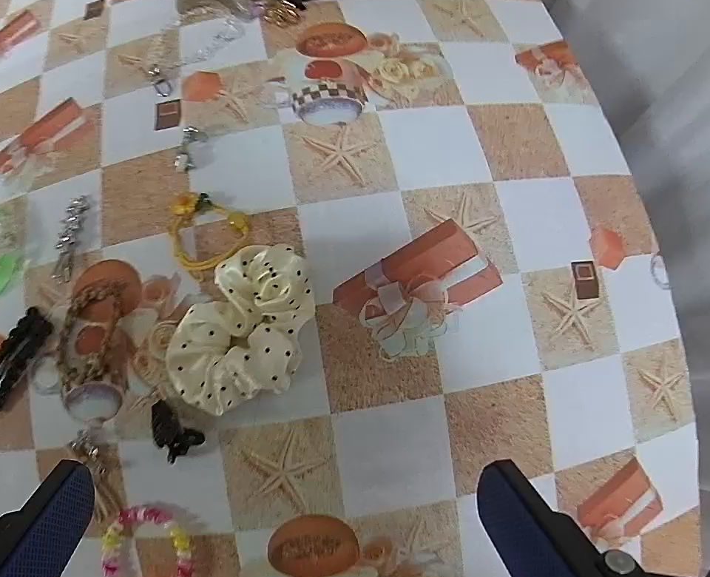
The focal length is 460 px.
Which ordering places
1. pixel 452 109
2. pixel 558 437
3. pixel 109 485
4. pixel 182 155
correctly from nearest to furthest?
pixel 109 485
pixel 558 437
pixel 182 155
pixel 452 109

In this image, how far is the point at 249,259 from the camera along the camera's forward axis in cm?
24.7

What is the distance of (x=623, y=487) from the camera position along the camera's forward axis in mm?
244

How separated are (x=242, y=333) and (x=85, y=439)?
0.13m

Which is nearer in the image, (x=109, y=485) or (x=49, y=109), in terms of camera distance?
(x=109, y=485)

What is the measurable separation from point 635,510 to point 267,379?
0.854 ft

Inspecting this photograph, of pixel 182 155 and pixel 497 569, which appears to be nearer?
pixel 497 569

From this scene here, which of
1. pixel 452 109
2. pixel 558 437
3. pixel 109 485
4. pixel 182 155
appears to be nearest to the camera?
pixel 109 485

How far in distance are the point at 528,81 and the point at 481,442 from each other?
0.27m

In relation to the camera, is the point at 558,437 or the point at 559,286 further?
the point at 559,286

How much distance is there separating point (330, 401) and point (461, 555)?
0.12 meters

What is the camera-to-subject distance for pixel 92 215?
0.27 m

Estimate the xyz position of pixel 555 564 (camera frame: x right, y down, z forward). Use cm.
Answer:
(4.0, 5.0, 6.8)

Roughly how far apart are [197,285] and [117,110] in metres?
0.16

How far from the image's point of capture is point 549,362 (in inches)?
10.45

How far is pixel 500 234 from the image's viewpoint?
0.930ft

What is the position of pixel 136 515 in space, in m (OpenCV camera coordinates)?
(-0.127, 0.134, 0.223)

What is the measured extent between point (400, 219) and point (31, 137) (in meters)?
0.30

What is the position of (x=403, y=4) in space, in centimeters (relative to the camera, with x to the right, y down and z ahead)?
(5.0, -23.9, 33.0)

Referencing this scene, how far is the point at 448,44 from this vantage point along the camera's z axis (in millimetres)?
321

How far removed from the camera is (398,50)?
0.32 meters

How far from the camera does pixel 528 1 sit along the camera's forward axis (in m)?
0.34

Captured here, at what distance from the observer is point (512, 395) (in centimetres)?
25.9
